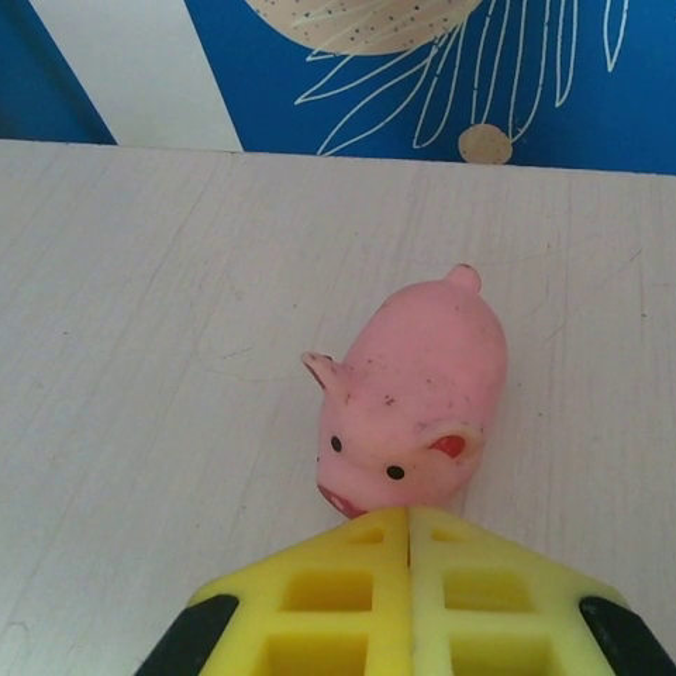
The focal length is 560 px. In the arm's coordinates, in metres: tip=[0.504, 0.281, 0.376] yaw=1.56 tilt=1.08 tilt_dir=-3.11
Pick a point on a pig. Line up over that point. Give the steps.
Pig: at (411, 402)
Spot straight below the gripper: (413, 550)
Gap right in the picture ~ 0.002 m
Gap up in the picture ~ 0.017 m
Picture right, in the arm's axes = (cos(yaw), sin(yaw)) = (cos(1.56), sin(1.56)) = (0.011, 1.000)
Picture up, in the arm's axes = (-sin(yaw), cos(yaw)) = (-1.000, 0.011)
Move = gap right * picture right + gap up * picture up = 0.002 * (0.011, 1.000) + 0.017 * (-1.000, 0.011) = (-0.017, 0.002) m
Target = tip + move = (0.504, 0.281) + (-0.017, 0.002) = (0.487, 0.283) m
Distance to move = sqrt((-0.017)**2 + 0.002**2) = 0.017 m
Lined up to begin with (within 0.02 m)? 0.017 < 0.02, so yes
